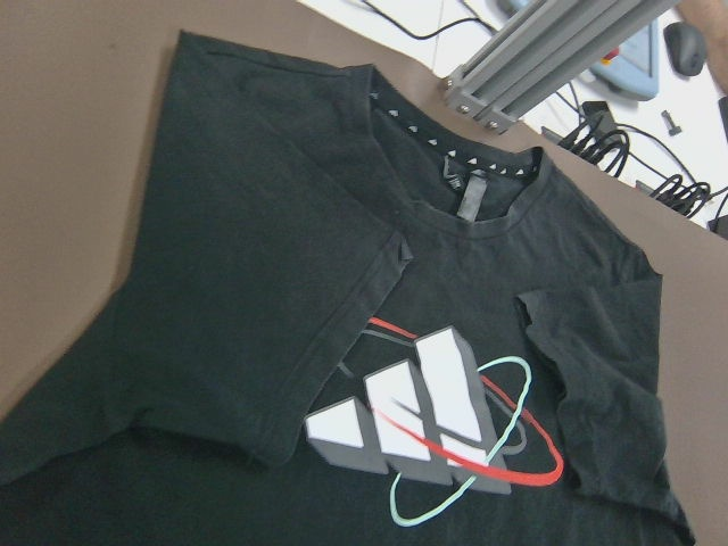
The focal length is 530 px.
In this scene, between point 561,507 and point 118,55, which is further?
point 561,507

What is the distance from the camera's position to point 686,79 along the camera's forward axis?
2.995 feet

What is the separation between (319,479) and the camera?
326 millimetres

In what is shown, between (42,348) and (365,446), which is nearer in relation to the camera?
(42,348)

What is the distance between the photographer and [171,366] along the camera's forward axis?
11.42 inches

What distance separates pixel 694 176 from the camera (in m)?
0.837

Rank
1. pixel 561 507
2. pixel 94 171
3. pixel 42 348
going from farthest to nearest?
pixel 561 507, pixel 94 171, pixel 42 348

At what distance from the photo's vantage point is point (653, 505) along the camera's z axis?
1.396 feet

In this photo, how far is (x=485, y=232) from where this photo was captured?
17.31 inches

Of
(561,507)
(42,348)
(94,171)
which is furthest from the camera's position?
(561,507)

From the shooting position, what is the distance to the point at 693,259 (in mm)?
582

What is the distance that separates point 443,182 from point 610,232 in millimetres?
199

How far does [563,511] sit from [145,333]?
33.1 cm

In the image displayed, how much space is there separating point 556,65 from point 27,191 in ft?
1.208

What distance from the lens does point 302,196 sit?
37.2 centimetres

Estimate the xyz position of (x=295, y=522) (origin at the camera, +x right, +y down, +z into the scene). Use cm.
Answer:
(-4.1, 14.5, 31.2)

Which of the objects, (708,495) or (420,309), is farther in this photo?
(708,495)

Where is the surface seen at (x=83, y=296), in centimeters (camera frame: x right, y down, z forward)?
(-15.6, 1.1, 29.4)

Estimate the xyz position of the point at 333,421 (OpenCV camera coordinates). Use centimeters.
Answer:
(-2.0, 9.4, 34.2)

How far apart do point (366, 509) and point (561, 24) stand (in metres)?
0.351

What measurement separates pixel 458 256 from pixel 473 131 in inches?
4.83

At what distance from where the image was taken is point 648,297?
0.511 m

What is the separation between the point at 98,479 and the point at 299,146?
0.800ft
